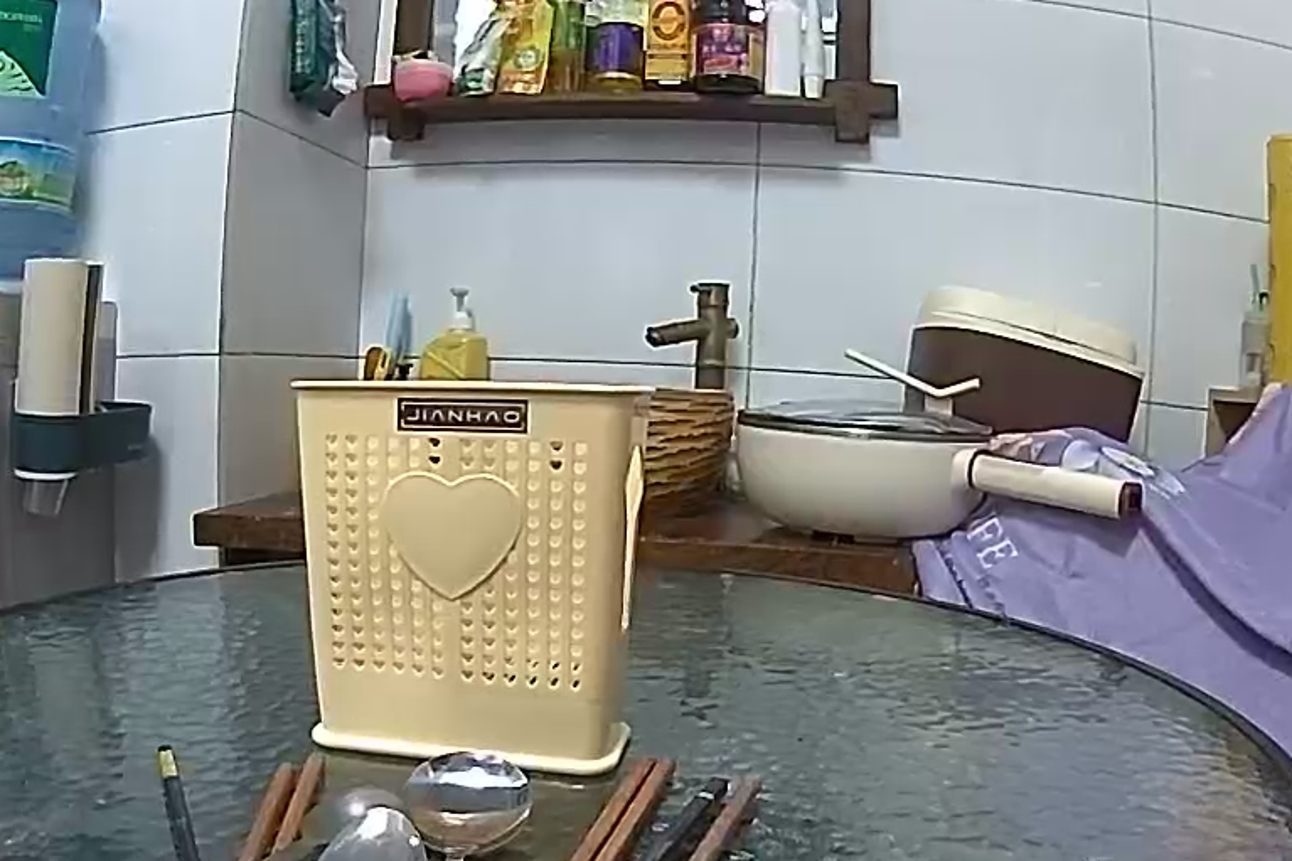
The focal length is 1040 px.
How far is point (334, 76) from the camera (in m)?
1.217
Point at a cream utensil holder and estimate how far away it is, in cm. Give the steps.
Position in the image: (470, 577)
Opposite edges: (308, 569), (628, 581)
Size in the image = √((628 - 308)² + (581 - 569)²) = 320 px
True size ≈ 13.4 cm
Distance from the camera = focal length × true size / size in the image = 1040 × 13.4 / 320 = 43.5 cm
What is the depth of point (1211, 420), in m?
1.350
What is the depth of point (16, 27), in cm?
91.2
